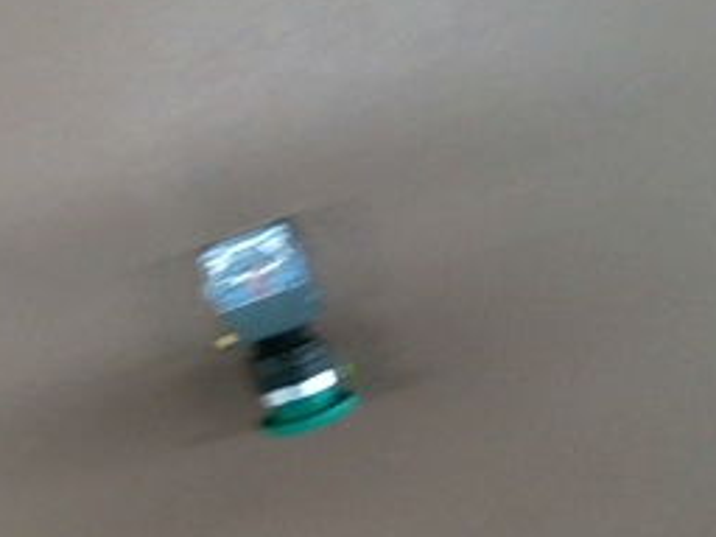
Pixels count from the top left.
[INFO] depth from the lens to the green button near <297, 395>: 405 mm
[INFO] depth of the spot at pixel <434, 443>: 442 mm
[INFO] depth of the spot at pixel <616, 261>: 434 mm
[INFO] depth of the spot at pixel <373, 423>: 440 mm
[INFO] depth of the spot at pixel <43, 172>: 417 mm
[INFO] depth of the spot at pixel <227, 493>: 442 mm
